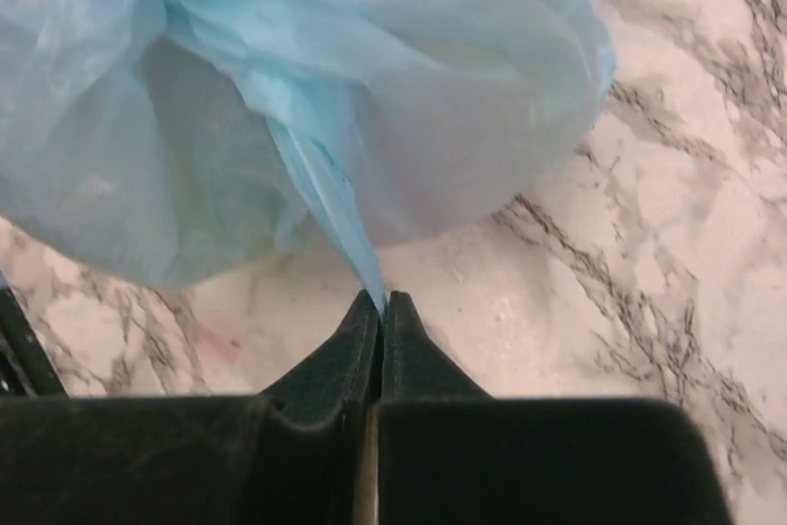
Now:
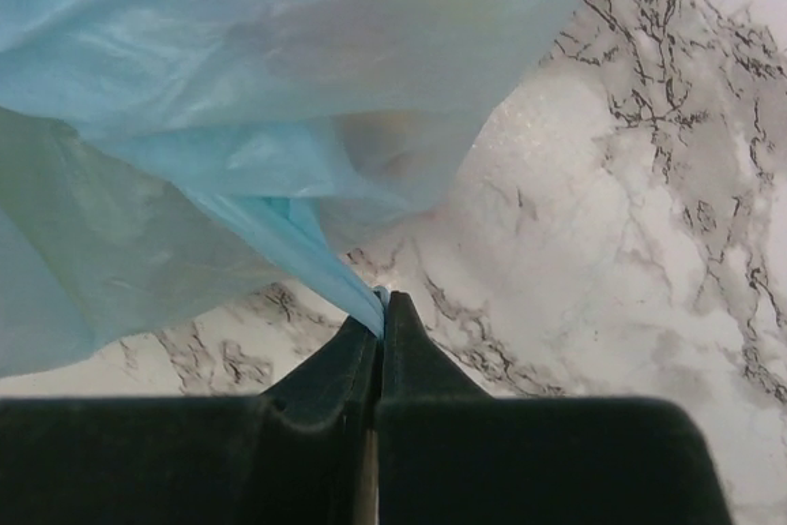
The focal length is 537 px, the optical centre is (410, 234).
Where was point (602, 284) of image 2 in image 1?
hidden
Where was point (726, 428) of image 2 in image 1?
out of view
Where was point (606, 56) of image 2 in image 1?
[645, 377]
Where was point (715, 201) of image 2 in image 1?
hidden
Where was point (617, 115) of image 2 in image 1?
hidden
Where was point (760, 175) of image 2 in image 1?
[733, 474]
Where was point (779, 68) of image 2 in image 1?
[748, 409]
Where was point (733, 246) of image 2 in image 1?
hidden
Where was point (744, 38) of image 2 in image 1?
[727, 386]
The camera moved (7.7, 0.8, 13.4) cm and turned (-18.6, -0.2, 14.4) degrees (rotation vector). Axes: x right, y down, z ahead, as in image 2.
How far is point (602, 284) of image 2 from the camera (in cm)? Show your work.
Match in image 1: hidden, so can't triangulate
Depth ≈ 22.1 cm
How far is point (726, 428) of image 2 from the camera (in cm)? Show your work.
Match in image 1: out of view, so can't triangulate
Depth ≈ 24.2 cm
